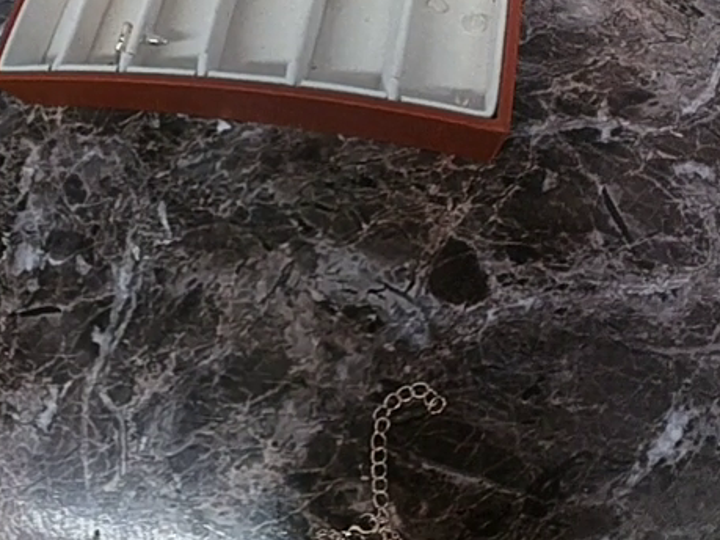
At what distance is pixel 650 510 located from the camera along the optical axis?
5.08 inches

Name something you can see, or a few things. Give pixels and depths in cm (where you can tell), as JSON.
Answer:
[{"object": "fine pale chain", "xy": [375, 474]}, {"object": "cream slotted tray", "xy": [251, 96], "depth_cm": 13.0}, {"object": "dark marble table", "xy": [642, 239], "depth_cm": 13.8}]

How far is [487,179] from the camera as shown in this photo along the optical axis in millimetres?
143

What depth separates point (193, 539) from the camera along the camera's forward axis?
137 millimetres

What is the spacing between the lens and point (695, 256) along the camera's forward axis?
0.447 ft

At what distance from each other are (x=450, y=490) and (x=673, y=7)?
0.167 metres

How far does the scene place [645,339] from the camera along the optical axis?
135 mm

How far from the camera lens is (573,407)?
13.5 cm

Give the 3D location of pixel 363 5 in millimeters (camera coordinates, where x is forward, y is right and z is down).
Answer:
(148, 2, -79)

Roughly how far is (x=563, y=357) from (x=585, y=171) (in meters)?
0.051

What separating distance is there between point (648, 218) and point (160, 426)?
151 mm

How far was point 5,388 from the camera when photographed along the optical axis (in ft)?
0.481

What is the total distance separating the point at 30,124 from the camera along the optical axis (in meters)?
0.156

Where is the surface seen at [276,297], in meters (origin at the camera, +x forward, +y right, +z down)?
(0.144, -0.022, 0.007)

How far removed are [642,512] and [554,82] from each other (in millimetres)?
126
